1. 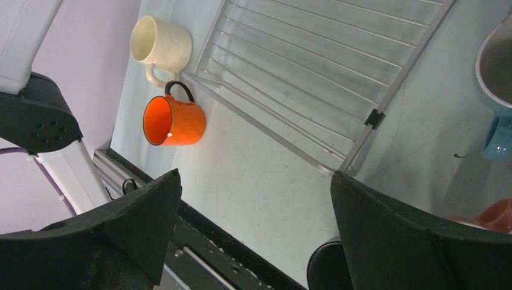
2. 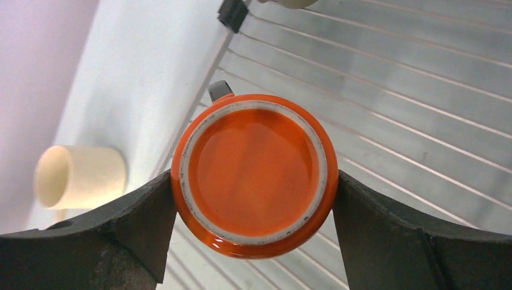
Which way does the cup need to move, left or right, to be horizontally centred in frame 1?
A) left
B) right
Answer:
B)
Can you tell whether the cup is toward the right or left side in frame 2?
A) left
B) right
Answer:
A)
